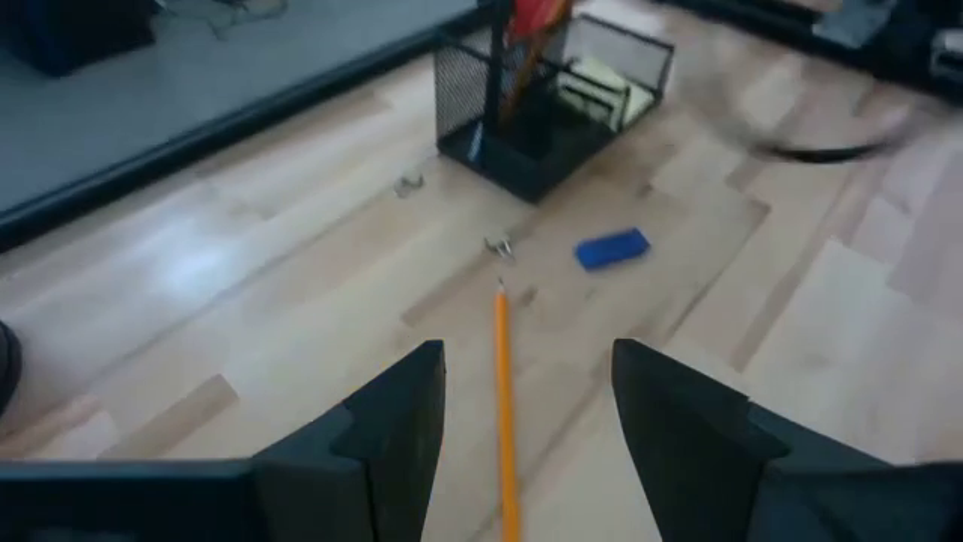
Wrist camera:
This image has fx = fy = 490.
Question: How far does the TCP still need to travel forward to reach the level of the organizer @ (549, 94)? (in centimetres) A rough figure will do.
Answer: Something like 36 cm.

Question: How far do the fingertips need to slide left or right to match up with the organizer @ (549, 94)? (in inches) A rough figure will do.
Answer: Just about 2 in right.

